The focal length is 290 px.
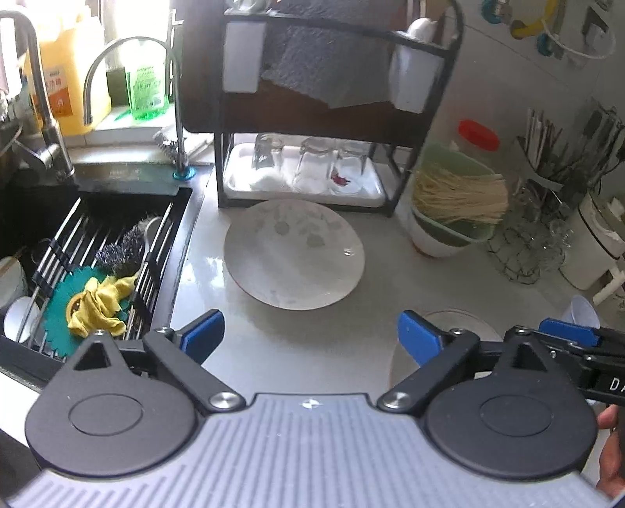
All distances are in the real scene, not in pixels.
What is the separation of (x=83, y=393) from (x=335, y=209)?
449 millimetres

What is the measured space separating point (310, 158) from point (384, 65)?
0.200m

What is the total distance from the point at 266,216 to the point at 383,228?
0.190 m

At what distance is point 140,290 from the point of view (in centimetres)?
34.7

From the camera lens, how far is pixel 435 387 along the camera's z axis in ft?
0.207

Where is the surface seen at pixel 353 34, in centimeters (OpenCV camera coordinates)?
(4.9, -23.6, 26.3)

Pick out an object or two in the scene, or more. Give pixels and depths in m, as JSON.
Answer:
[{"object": "shallow white leaf-patterned ceramic plate", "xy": [293, 258], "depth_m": 0.401}]

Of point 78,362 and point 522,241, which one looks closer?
point 78,362

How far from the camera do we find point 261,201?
0.457 m

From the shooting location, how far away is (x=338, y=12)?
0.242 m

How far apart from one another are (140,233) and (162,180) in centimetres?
10.7

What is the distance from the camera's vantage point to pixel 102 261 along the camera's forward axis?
0.403 meters

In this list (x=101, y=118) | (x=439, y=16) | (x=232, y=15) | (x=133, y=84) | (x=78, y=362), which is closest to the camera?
(x=78, y=362)

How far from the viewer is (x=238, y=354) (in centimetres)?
30.4

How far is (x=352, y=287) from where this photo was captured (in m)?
0.347

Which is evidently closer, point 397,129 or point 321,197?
point 397,129

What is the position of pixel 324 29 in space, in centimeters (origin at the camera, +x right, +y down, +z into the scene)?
(1.5, -23.7, 25.6)

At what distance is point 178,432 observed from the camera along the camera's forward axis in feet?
0.146
